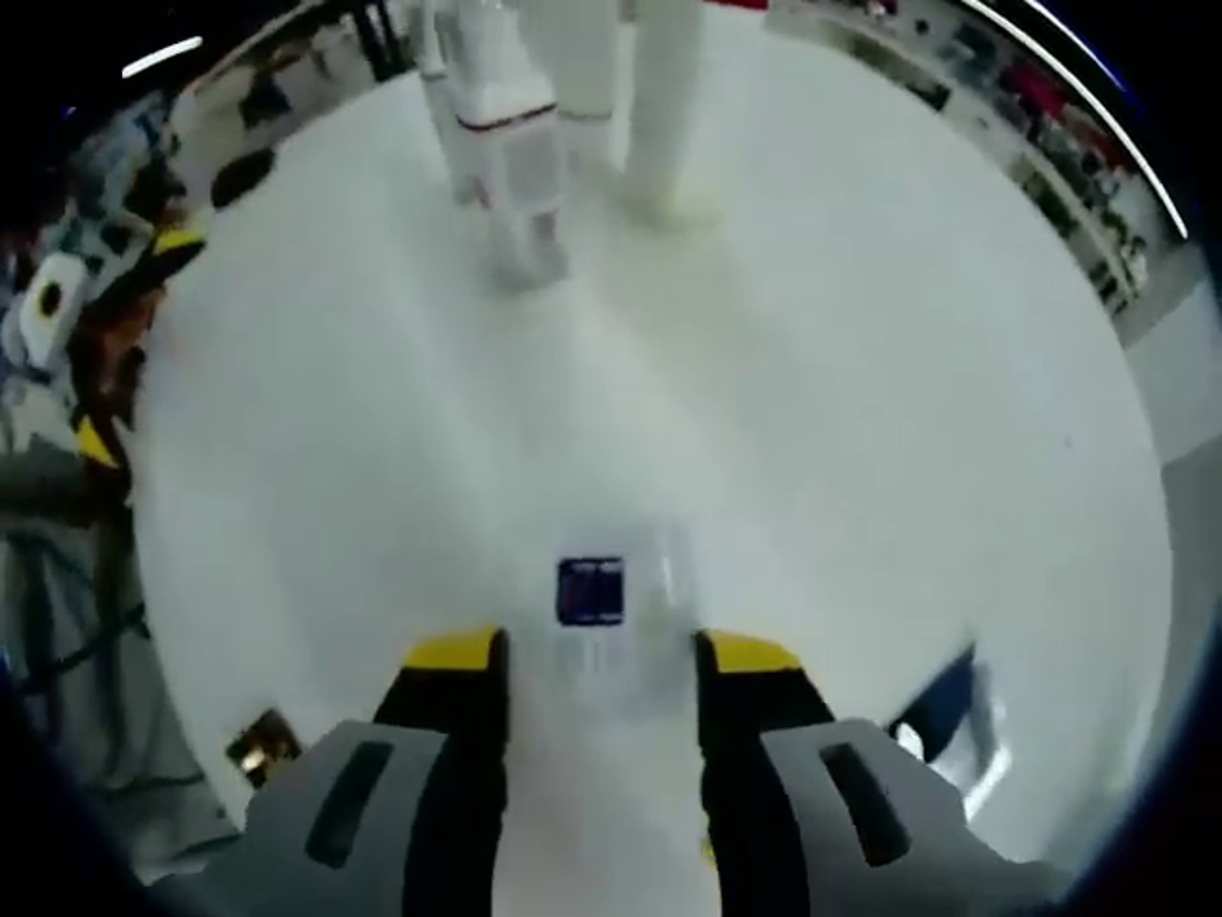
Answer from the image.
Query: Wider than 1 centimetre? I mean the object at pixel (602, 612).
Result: Yes.
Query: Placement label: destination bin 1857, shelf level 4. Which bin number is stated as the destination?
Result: The destination is bin 1857.
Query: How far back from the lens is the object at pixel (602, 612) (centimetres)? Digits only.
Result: 13.6
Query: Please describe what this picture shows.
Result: A wide-angle view from a gripper shows two yellow-tipped black fingers over a round white table holding several small objects and pale containers, with a cluttered room around it.
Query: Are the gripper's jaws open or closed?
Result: Open
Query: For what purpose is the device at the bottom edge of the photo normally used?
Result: Grasping and moving objects
